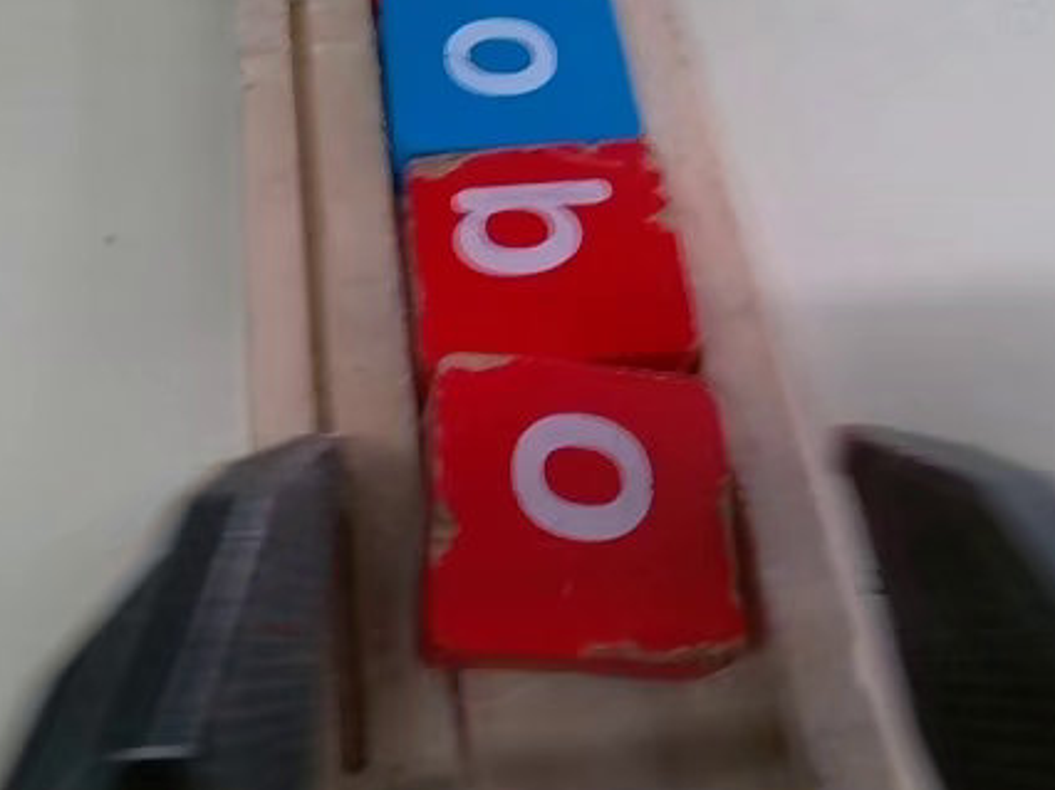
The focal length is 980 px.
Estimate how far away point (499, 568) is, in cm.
9.3
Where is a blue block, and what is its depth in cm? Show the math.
Position in the image: (501, 58)
Opposite edges: (385, 75), (620, 40)
Apparent size = √((620 − 385)² + (75 − 40)²) = 238 px
Physical size ≈ 3.1 cm
Depth = focal length × physical size / apparent size = 980 × 3.1 / 238 = 12.8 cm
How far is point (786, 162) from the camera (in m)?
0.135
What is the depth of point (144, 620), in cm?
6.9
